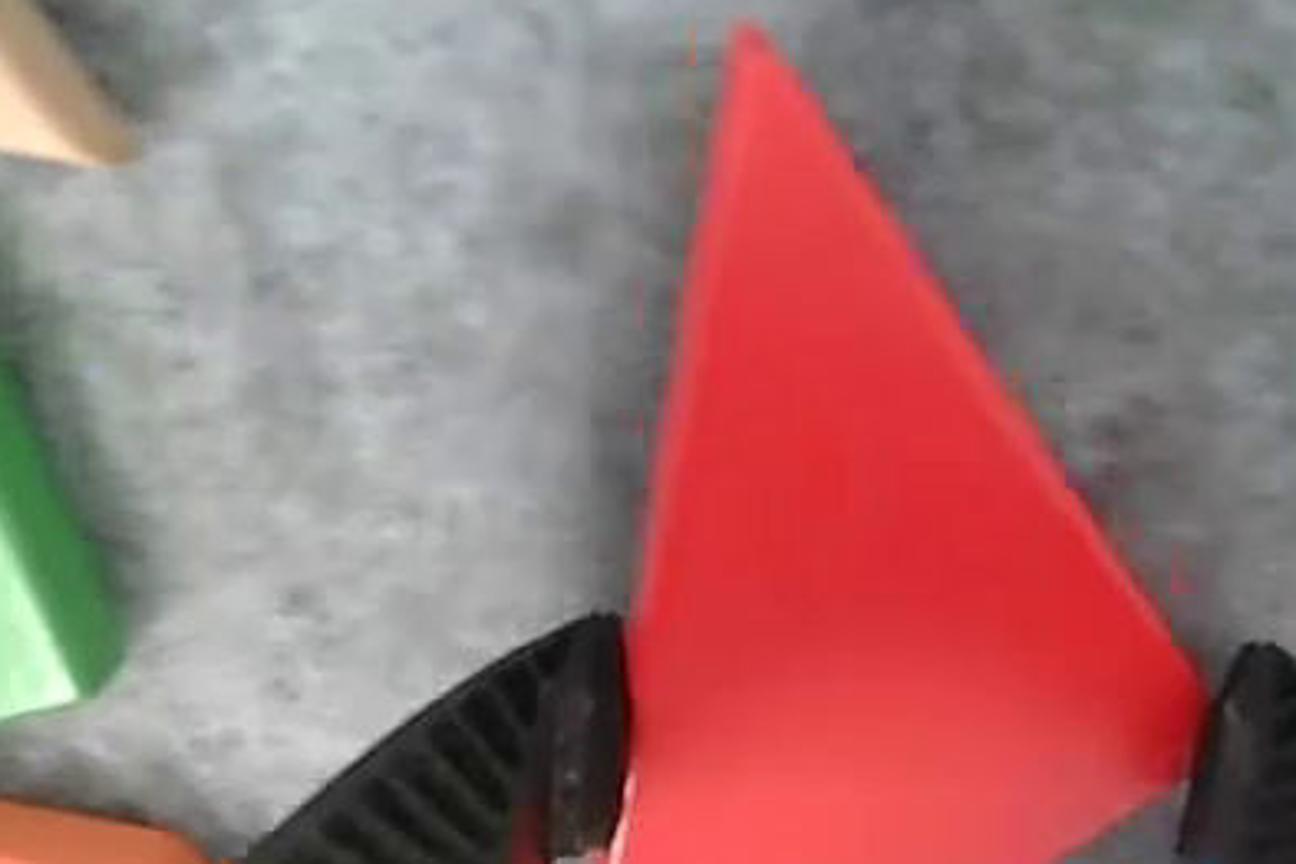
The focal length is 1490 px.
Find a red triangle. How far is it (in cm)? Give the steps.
Location: (905, 680)
Opposite edges: (638, 602), (1195, 689)
Span in pixels = √((1195 − 638)² + (689 − 602)²) = 564 px
Actual span ≈ 4.3 cm
Depth = focal length × actual span ÷ span in pixels = 1490 × 4.3 ÷ 564 = 11.4 cm
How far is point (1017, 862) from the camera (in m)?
0.119
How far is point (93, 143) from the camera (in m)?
0.103
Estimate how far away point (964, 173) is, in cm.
10.4
